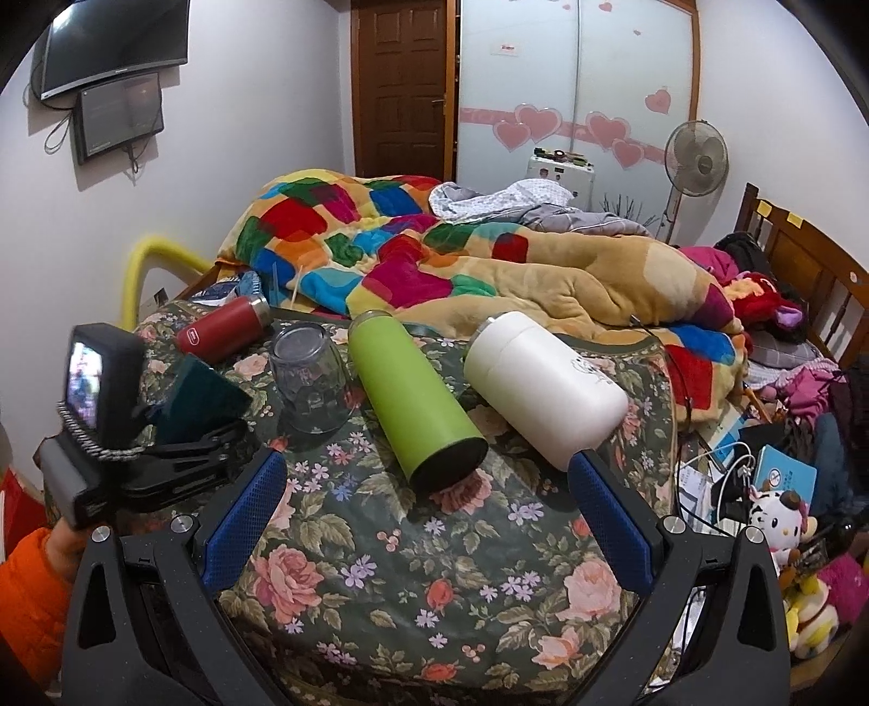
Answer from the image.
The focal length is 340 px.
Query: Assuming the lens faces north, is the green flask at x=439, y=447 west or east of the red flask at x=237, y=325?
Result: East.
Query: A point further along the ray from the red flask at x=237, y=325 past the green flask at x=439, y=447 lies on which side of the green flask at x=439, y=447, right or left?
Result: Right.
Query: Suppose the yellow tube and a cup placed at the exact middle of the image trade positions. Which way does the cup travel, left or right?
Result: Left.
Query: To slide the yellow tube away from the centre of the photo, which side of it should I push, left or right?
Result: Right.
